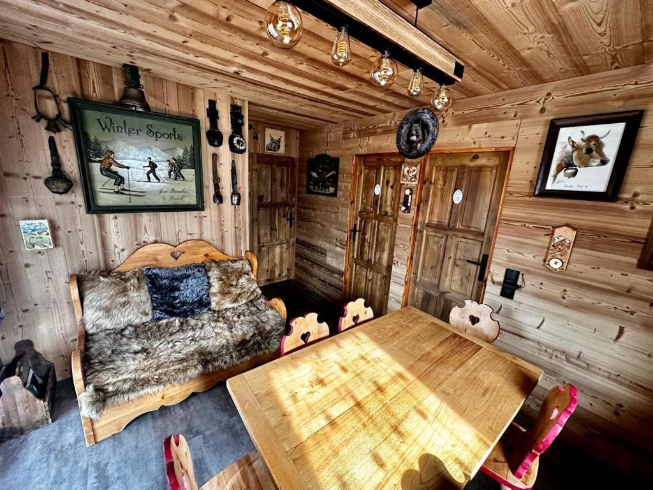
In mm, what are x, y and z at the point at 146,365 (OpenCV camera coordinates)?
(-1202, 802, 1727)

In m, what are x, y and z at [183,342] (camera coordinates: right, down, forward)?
(-1.08, 0.74, 1.95)

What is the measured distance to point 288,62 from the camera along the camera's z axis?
167cm

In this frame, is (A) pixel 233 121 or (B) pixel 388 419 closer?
(B) pixel 388 419

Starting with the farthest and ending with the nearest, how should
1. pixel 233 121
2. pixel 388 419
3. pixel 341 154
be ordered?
1. pixel 341 154
2. pixel 233 121
3. pixel 388 419

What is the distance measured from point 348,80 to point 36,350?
314 centimetres

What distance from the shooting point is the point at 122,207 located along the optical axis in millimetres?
2150

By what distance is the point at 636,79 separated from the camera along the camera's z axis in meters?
1.46

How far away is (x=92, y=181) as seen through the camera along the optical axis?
2.00 m

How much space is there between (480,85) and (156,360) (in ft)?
9.83

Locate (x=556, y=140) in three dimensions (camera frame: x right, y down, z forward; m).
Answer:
(1.54, -0.70, 1.73)

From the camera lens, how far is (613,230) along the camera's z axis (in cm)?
157

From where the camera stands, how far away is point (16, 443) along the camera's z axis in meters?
1.60

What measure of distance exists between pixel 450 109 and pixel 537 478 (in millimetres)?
2711

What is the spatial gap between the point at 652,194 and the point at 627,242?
11.1 inches

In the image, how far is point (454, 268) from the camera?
2428 mm

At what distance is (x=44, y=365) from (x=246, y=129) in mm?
2592

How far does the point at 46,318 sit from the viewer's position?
201 cm

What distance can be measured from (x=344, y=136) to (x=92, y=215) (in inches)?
105

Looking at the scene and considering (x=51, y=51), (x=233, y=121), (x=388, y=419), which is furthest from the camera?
(x=233, y=121)

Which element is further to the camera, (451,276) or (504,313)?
(451,276)

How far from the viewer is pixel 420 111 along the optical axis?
2406 mm

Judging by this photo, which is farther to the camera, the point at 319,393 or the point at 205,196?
the point at 205,196
